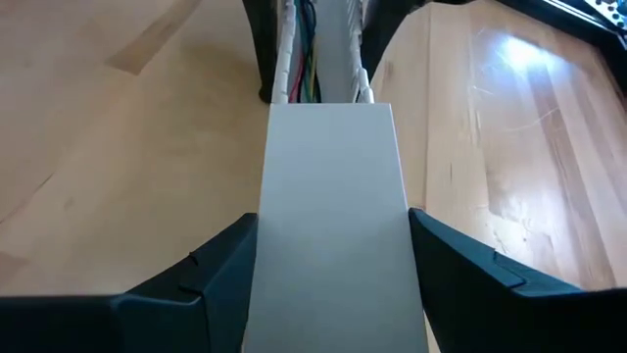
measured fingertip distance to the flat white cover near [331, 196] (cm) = 1.8
